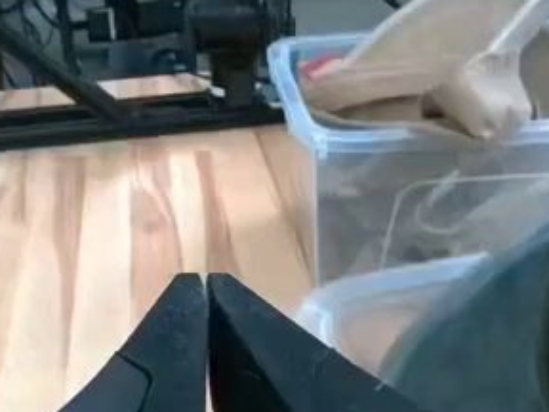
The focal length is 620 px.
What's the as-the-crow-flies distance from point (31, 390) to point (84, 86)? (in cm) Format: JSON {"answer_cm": 37.0}
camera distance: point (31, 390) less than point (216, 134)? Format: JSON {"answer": true}
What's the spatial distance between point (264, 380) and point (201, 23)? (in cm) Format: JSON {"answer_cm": 61.4}
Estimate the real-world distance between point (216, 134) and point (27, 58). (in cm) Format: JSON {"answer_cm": 22.0}
